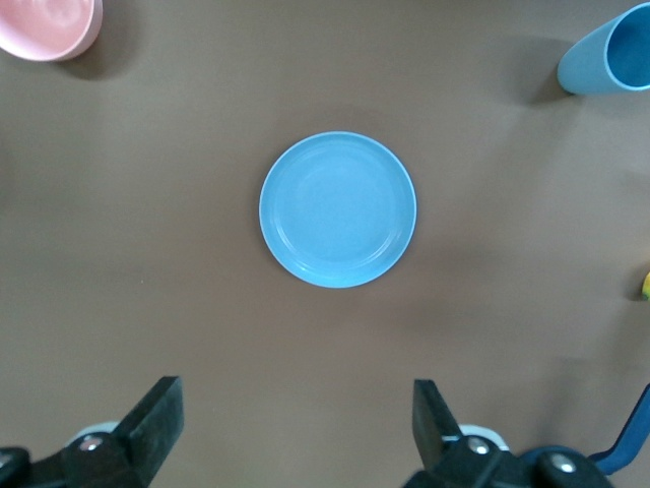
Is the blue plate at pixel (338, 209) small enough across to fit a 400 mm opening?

yes

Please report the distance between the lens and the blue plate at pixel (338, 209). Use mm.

514 mm

